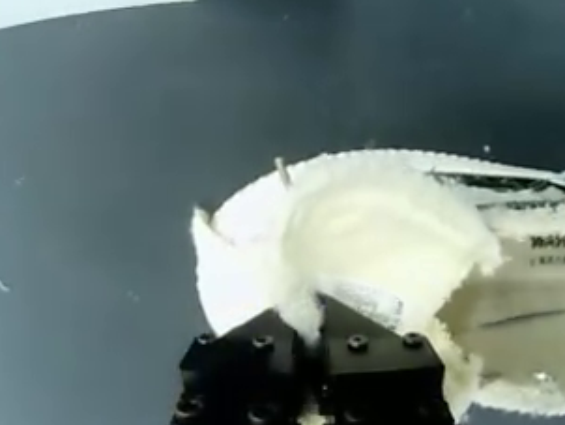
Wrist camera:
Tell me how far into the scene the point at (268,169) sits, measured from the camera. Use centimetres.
around 19.6 centimetres
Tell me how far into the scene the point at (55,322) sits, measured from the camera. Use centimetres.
around 21.4 centimetres
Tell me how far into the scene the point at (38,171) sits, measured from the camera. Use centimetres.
around 20.6 centimetres
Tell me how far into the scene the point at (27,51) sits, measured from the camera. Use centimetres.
around 19.9 centimetres
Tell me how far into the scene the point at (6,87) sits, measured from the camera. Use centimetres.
around 20.2 centimetres
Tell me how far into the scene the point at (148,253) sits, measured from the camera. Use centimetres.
around 20.4 centimetres
